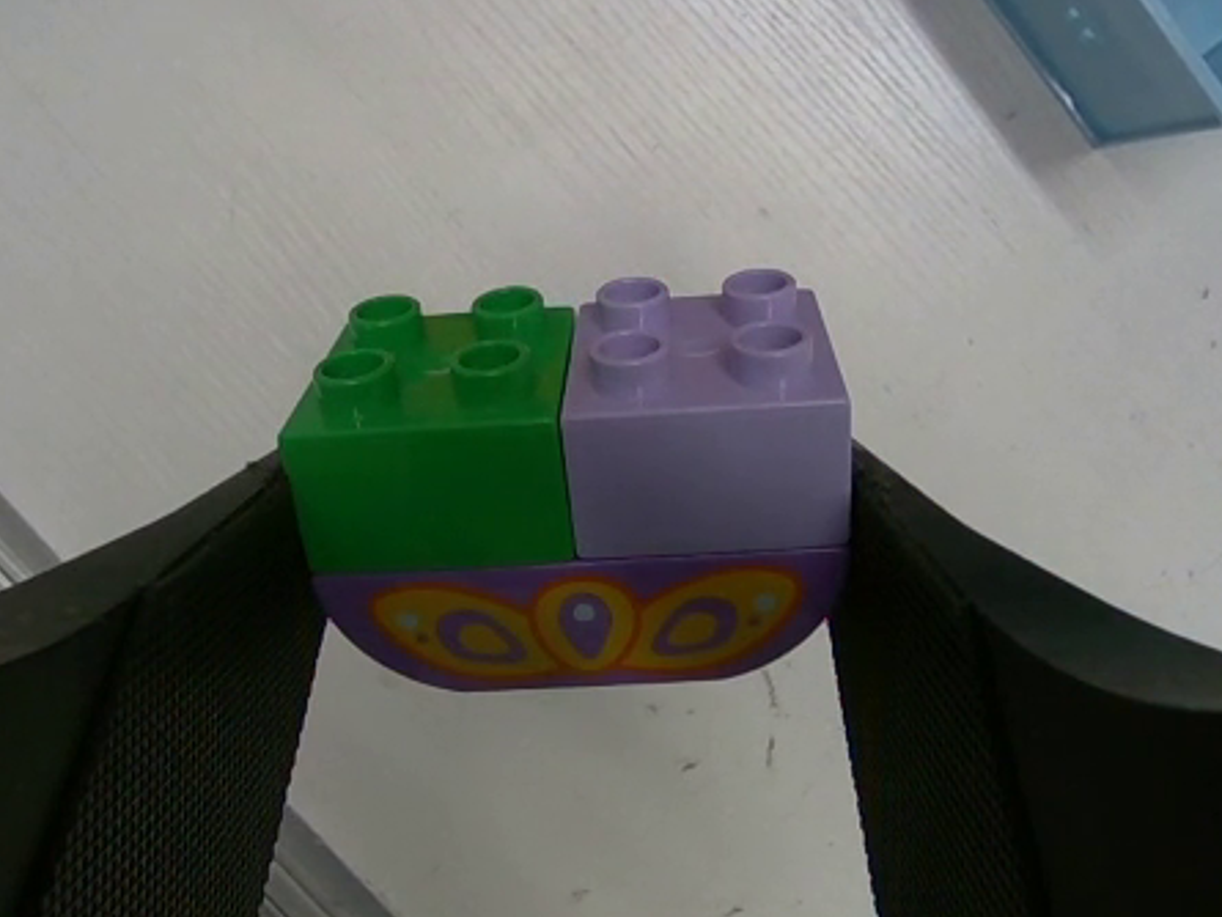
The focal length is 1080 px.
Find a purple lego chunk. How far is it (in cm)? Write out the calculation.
Location: (654, 619)
Endpoints: (347, 636), (826, 610)
Size in pixels = √((826 − 347)² + (636 − 610)²) = 480 px
Physical size ≈ 5.8 cm
Distance = focal length × physical size ÷ size in pixels = 1080 × 5.8 ÷ 480 = 13.1 cm
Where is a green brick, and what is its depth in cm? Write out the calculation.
Location: (421, 454)
Endpoints: (280, 433), (558, 425)
Size in pixels = √((558 − 280)² + (433 − 425)²) = 278 px
Physical size ≈ 3.1 cm
Distance = focal length × physical size ÷ size in pixels = 1080 × 3.1 ÷ 278 = 12.0 cm
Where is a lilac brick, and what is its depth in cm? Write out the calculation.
Location: (709, 413)
Endpoints: (561, 420), (846, 406)
Size in pixels = √((846 − 561)² + (420 − 406)²) = 285 px
Physical size ≈ 3.1 cm
Distance = focal length × physical size ÷ size in pixels = 1080 × 3.1 ÷ 285 = 11.7 cm
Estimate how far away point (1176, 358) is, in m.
0.332
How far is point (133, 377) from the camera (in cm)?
33.3
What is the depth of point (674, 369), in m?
0.124
